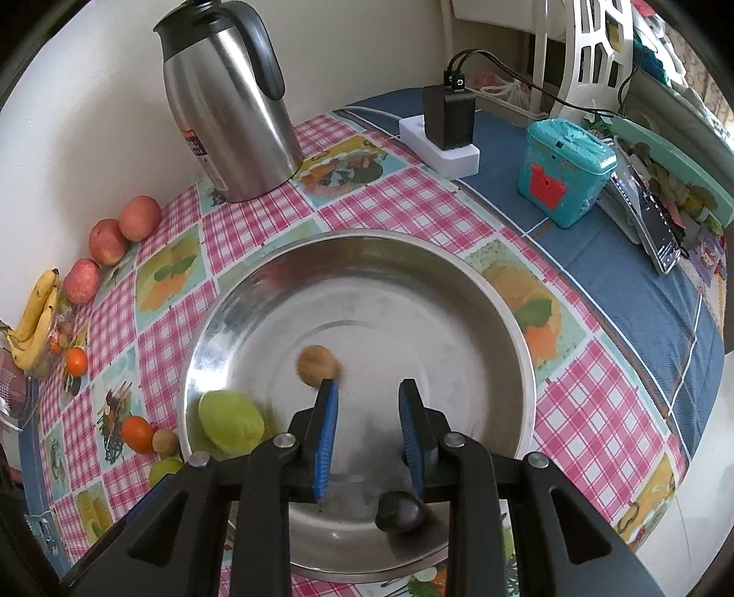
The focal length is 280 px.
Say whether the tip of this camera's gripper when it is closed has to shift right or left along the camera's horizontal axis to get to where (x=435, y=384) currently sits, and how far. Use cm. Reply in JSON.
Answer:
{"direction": "right", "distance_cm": 4.4}

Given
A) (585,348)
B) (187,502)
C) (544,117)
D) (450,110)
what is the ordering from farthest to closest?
(544,117)
(450,110)
(585,348)
(187,502)

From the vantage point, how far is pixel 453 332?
18.3 centimetres

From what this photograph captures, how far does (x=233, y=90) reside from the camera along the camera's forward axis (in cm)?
18.8

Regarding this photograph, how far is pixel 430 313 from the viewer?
193 mm

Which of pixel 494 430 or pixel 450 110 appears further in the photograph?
pixel 450 110

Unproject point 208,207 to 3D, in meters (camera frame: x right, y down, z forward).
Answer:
(-0.211, -0.145, 0.316)

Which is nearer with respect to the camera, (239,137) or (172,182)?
(239,137)

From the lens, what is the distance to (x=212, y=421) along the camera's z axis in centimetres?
15.0

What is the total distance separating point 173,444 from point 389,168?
0.338m

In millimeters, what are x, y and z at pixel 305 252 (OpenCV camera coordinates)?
(-46, -48, 206)

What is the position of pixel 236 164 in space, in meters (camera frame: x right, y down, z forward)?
(-0.145, -0.169, 0.256)

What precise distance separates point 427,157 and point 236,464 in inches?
12.35

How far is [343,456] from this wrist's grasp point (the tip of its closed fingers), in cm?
6.4

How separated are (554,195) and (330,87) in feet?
1.293

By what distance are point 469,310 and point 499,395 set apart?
0.189 ft

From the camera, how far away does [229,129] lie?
0.722 feet

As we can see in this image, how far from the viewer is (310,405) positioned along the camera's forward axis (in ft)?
0.595

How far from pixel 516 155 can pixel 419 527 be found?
38.4cm

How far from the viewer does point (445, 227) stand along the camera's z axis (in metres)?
0.231

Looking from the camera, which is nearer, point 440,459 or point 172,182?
point 440,459

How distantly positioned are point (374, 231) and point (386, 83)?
0.415 m

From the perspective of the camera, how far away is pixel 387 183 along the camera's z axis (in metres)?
0.268

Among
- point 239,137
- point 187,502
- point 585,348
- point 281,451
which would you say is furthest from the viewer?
point 239,137

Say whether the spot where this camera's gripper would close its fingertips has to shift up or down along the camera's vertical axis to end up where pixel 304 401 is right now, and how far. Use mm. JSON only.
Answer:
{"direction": "down", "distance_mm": 22}

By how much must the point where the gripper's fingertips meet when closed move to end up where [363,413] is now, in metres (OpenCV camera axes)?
(-0.003, 0.026, 0.045)

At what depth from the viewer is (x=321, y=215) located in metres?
0.259
